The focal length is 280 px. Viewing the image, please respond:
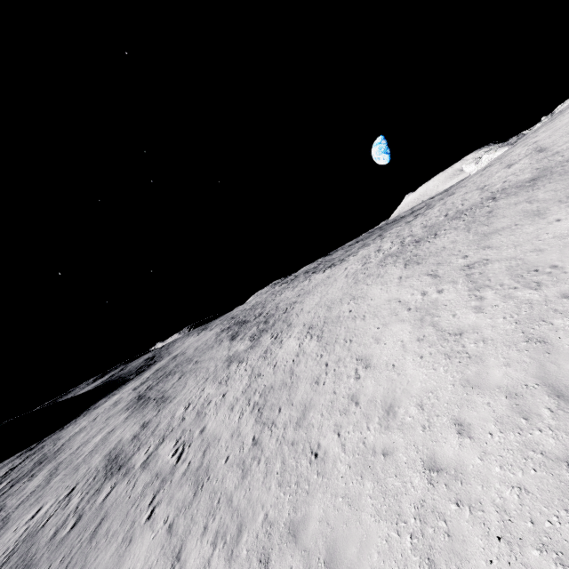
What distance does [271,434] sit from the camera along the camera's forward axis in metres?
12.0

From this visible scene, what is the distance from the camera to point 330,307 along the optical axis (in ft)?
70.9

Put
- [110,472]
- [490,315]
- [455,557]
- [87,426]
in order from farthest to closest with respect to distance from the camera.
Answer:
[87,426] → [110,472] → [490,315] → [455,557]

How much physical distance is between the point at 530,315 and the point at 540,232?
4.30 meters

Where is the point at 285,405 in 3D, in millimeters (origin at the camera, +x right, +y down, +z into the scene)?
(62, 5625, 13188)

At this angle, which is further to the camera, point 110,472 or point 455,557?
point 110,472

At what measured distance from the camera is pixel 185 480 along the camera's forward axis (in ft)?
44.4

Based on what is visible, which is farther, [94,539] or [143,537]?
[94,539]

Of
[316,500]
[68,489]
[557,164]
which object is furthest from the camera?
[68,489]

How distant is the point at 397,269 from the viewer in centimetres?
1789

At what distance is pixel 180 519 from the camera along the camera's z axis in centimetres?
1127

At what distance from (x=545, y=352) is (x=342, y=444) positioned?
577cm

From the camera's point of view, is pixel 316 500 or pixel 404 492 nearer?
pixel 404 492

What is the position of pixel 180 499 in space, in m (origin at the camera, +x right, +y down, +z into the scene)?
(-4.53, 9.39, 12.44)

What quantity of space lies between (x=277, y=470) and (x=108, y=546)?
998 cm

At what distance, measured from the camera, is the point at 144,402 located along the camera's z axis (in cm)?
3372

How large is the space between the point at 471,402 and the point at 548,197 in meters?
9.77

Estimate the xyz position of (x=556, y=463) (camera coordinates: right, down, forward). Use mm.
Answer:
(4527, 2976, 4727)

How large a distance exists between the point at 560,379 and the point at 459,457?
2.54m

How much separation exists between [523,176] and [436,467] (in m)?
16.3

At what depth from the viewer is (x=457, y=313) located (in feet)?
31.9

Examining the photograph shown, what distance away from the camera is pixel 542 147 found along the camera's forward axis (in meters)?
16.9

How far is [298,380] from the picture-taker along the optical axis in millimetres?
14562
